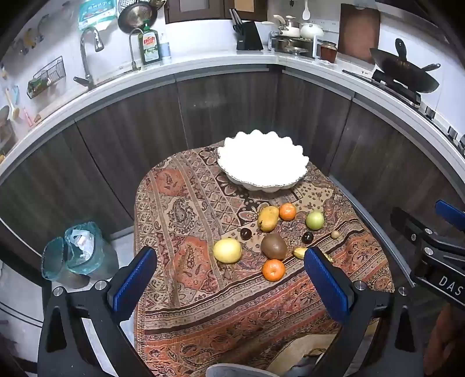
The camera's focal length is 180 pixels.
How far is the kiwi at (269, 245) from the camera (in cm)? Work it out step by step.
Physical size ≈ 5.7 cm
Edges: (260, 245), (287, 247)
Apparent size = √((287 − 260)² + (247 − 245)²) = 27 px
Depth = focal length × physical size / apparent size = 180 × 5.7 / 27 = 38.0 cm
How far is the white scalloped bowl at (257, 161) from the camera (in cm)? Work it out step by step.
Physical size ≈ 27.4 cm
Edges: (218, 156), (306, 165)
Apparent size = √((306 − 218)² + (165 − 156)²) = 88 px
Depth = focal length × physical size / apparent size = 180 × 27.4 / 88 = 56.0 cm
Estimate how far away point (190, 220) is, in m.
0.454
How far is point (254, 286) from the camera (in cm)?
34.2
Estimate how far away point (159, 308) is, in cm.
28.7
